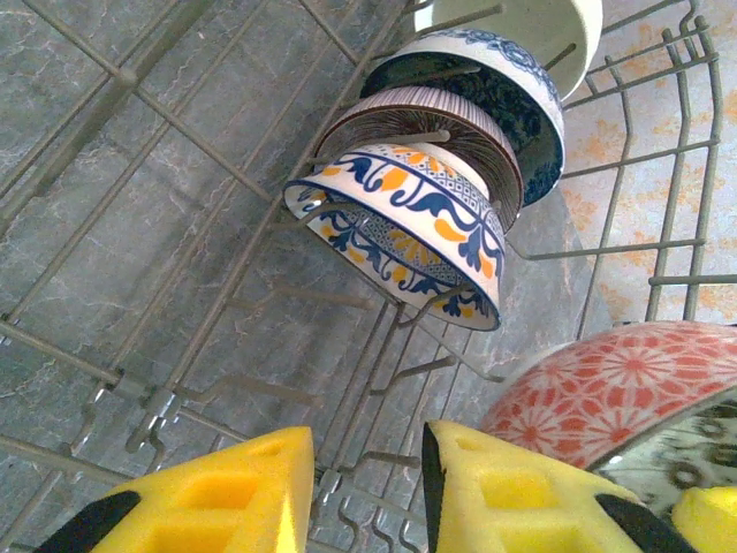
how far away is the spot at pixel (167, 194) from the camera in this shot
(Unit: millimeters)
234 millimeters
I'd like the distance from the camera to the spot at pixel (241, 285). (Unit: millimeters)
257 millimeters
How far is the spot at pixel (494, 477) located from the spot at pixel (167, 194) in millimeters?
218 millimeters
